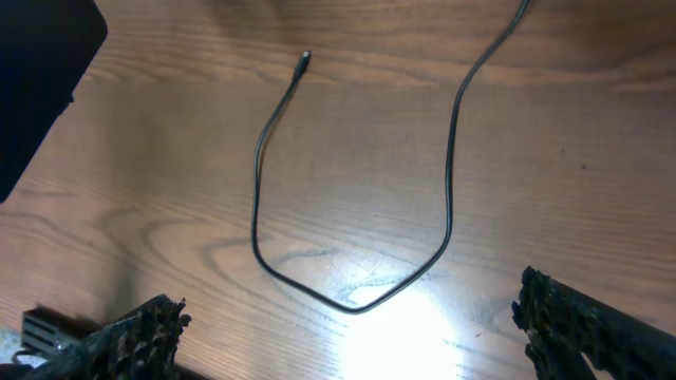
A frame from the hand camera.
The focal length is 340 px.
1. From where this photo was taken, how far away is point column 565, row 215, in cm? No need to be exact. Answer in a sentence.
Point column 565, row 215 appears at a camera distance of 29 cm.
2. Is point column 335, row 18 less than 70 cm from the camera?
yes
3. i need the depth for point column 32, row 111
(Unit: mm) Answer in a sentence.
The range from the camera to point column 32, row 111 is 200 mm.
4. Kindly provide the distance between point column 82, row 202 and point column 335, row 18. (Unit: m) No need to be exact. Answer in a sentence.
Point column 82, row 202 and point column 335, row 18 are 0.47 m apart.
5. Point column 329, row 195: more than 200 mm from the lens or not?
yes
